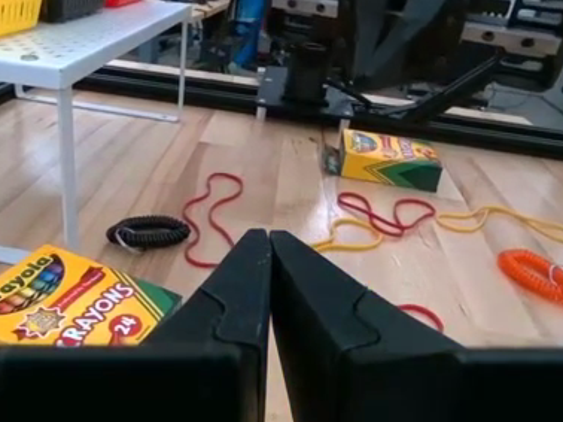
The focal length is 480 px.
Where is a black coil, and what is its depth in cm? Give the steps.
Location: (148, 231)
Endpoints: (106, 233), (188, 233)
Size in pixels = 188 - 106 = 82 px
True size ~ 5.9 cm
Depth = focal length * true size / size in pixels = 480 * 5.9 / 82 = 34.5 cm
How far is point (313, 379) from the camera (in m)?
0.072
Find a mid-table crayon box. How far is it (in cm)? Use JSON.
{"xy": [61, 301], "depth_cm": 25.2}
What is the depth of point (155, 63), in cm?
230.7
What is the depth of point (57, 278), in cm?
27.0
